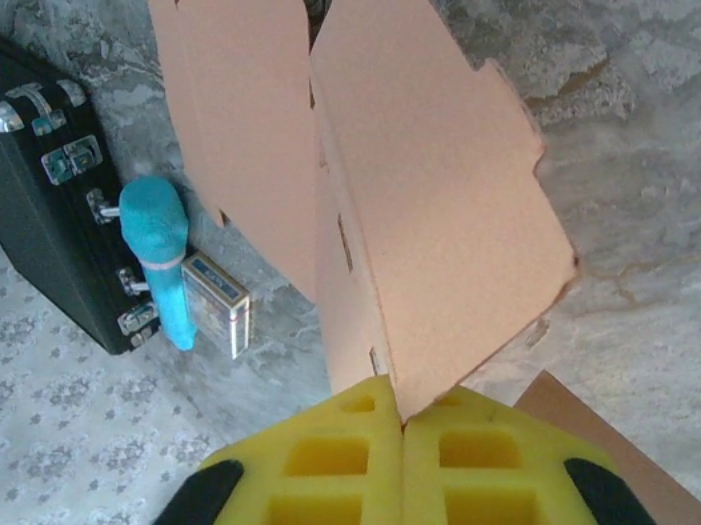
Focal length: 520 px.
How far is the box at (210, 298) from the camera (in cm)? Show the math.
Actual size ≈ 7.5 cm
Edges: (182, 275), (251, 333)
Apparent size = sqrt((251 - 182)^2 + (333 - 275)^2) = 90 px
Distance from the camera = focal length * actual size / apparent size = 520 * 7.5 / 90 = 43.3 cm
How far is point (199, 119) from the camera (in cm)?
29.8
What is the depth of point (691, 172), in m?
0.161
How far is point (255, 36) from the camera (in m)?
0.231
